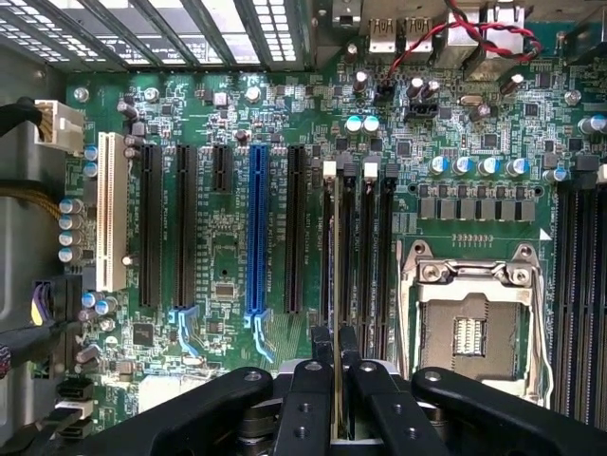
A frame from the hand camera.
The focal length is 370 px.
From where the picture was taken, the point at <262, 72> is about 20.7 cm away.
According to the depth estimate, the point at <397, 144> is 20.2 cm from the camera.
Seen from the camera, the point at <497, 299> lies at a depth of 19.2 cm.
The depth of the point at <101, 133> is 19.7 cm.
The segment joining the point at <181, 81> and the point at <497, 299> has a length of 20.8 cm.
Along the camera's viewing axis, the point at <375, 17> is 18.3 cm out.
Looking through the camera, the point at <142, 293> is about 20.4 cm away.
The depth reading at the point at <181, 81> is 21.0 cm.
